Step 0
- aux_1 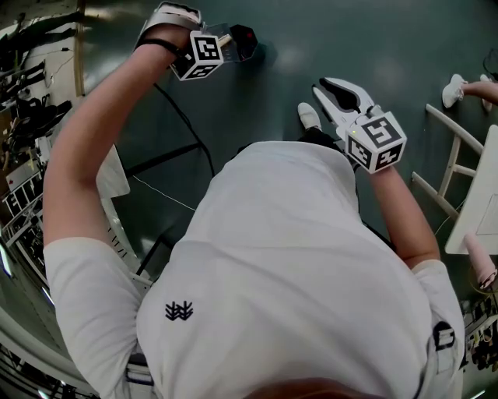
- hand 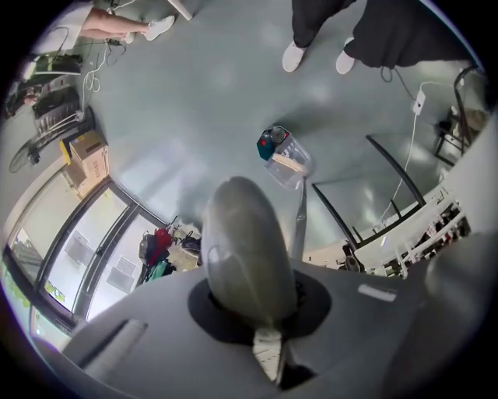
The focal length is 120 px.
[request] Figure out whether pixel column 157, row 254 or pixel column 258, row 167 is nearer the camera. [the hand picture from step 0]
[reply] Of the two, pixel column 258, row 167 and pixel column 157, row 254, the one nearest the camera is pixel column 258, row 167.
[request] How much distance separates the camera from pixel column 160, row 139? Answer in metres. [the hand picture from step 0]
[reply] The estimated depth of pixel column 160, row 139 from the camera is 0.87 metres.
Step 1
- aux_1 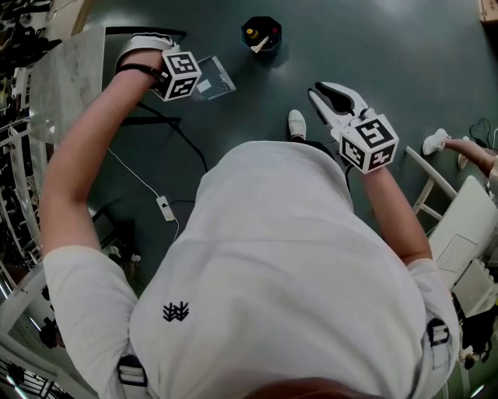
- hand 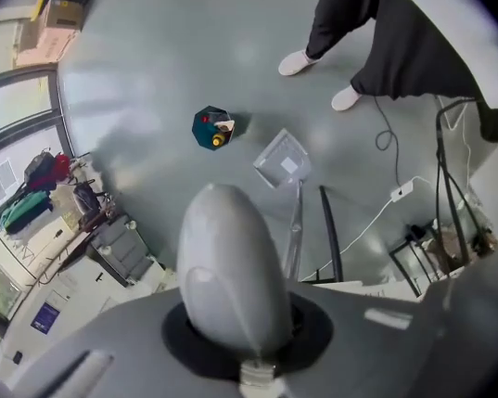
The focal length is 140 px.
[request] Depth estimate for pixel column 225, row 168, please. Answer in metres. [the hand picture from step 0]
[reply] Pixel column 225, row 168 is at a depth of 1.04 metres.
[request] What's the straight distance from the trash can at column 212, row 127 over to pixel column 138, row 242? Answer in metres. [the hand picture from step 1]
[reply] The estimated distance from pixel column 138, row 242 to the trash can at column 212, row 127 is 2.05 metres.
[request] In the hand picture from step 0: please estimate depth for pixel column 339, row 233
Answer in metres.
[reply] The z-distance from the camera to pixel column 339, row 233 is 1.61 metres.
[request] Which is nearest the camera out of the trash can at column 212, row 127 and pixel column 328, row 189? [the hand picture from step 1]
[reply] Between pixel column 328, row 189 and the trash can at column 212, row 127, the nearer to the camera turns out to be the trash can at column 212, row 127.
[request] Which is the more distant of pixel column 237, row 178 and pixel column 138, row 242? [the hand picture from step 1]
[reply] Comparing pixel column 237, row 178 with pixel column 138, row 242, the object at greater depth is pixel column 138, row 242.
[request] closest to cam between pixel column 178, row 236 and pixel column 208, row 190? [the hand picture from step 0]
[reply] Checking pixel column 178, row 236 against pixel column 208, row 190, the one with less depth is pixel column 208, row 190.
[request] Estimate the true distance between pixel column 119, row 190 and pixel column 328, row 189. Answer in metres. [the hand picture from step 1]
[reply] The real-world distance between pixel column 119, row 190 and pixel column 328, row 189 is approximately 2.20 metres.
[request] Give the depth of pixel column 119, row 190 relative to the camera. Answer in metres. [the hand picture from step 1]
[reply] Relative to the camera, pixel column 119, row 190 sits at a depth of 1.30 metres.
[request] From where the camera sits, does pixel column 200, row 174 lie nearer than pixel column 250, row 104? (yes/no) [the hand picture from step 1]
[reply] No
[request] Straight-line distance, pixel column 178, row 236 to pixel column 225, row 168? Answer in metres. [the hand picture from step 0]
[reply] Between pixel column 178, row 236 and pixel column 225, row 168, the distance is 1.39 metres.
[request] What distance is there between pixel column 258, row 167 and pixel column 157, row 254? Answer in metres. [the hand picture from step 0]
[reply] distance from pixel column 258, row 167 to pixel column 157, row 254 is roughly 1.77 metres
